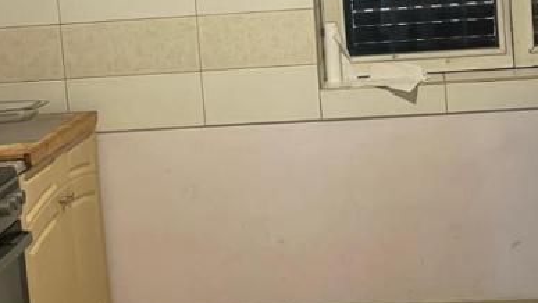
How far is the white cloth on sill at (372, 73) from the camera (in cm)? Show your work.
Opposite edges: (322, 27), (426, 81)
Actual span ~ 43.5 cm
Apparent span = sqrt((426 - 322)**2 + (81 - 27)**2) = 117 px
Focal length ~ 1030 px
Depth = focal length * actual span / apparent span = 1030 * 43.5 / 117 = 382.9 cm
